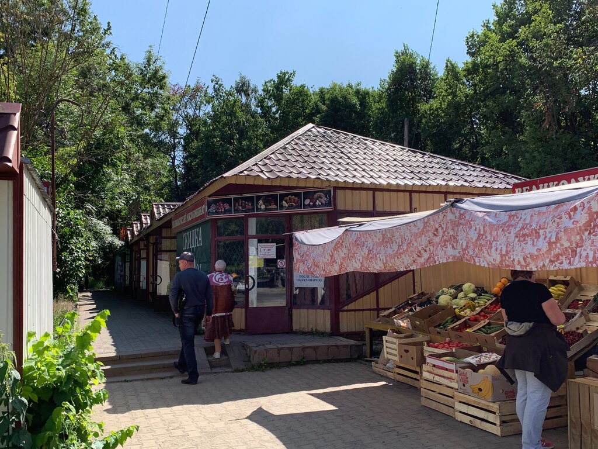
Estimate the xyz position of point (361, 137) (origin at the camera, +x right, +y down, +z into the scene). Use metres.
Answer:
(1.73, -2.39, 14.20)

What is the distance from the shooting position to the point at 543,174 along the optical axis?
21.0 meters

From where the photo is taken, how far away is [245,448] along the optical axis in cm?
514

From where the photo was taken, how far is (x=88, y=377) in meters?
4.14

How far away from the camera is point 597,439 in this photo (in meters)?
4.52

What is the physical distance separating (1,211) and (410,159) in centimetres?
1049

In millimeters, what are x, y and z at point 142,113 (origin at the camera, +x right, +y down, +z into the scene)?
(-9023, -6426, 29797)

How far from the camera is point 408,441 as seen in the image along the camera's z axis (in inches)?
207

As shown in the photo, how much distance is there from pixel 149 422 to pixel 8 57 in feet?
39.8

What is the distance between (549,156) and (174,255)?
49.9ft

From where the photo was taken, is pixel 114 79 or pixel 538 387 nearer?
pixel 538 387

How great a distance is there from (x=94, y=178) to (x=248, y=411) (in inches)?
634

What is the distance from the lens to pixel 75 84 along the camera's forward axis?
19.0 metres

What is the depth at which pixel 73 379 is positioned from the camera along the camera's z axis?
12.8ft

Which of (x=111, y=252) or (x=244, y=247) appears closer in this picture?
(x=244, y=247)

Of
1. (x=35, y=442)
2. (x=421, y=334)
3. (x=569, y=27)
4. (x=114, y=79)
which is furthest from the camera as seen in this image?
(x=114, y=79)

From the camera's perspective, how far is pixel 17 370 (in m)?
3.63

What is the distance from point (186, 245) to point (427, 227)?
419 inches

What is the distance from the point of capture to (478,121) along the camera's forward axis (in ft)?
93.8

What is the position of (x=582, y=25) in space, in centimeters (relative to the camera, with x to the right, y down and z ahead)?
(1184, -831, 2155)

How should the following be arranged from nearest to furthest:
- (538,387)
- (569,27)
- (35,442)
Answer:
(35,442)
(538,387)
(569,27)

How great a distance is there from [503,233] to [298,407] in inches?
144

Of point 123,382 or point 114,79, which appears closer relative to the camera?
point 123,382
